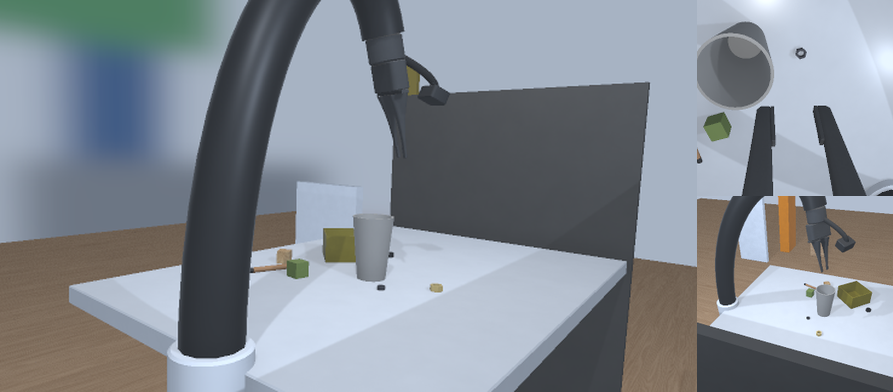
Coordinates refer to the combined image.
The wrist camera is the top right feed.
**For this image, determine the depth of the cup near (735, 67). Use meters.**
0.296 meters

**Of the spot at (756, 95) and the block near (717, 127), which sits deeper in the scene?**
the block near (717, 127)

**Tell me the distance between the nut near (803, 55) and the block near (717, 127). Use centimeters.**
15.5 centimeters

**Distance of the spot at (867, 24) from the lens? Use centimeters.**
31.9 centimeters

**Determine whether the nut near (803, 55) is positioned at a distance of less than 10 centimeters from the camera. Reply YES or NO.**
NO

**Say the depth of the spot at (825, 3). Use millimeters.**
302 millimeters

